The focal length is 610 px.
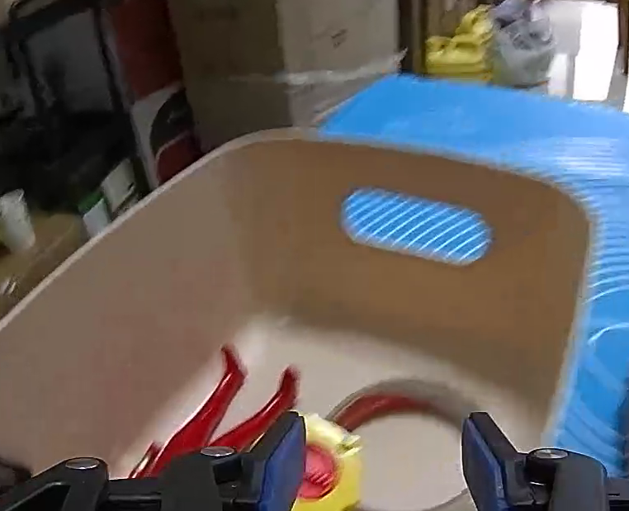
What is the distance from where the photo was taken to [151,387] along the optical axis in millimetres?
312

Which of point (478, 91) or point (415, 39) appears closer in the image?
point (478, 91)

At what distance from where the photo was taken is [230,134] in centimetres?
113.1

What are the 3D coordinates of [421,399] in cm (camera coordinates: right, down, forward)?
(5.6, 7.6, 31.6)

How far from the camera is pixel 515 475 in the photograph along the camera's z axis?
0.301ft

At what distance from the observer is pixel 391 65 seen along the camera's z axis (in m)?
1.244

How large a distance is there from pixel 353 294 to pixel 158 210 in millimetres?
123

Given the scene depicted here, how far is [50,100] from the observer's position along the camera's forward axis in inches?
44.00

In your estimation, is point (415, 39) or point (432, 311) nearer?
point (432, 311)

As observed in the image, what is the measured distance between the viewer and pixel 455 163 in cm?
28.9

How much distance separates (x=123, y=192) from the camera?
3.742 ft

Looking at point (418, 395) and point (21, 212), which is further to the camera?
point (21, 212)

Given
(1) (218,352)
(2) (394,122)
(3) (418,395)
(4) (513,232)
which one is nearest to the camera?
(4) (513,232)

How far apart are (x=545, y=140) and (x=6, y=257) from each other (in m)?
0.829

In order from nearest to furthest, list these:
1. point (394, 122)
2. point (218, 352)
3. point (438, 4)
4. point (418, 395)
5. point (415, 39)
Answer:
1. point (418, 395)
2. point (218, 352)
3. point (394, 122)
4. point (415, 39)
5. point (438, 4)

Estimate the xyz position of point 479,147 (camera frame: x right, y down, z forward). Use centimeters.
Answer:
(14.6, -9.8, 53.4)

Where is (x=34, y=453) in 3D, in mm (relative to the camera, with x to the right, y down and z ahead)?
(-129, 87, 250)

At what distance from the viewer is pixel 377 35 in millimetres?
1165

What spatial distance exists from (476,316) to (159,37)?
0.950m

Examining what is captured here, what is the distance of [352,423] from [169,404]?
3.96 inches

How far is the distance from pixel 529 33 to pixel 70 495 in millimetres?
1840

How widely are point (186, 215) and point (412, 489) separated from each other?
6.93 inches

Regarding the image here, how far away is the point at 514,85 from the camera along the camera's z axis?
1.669 metres
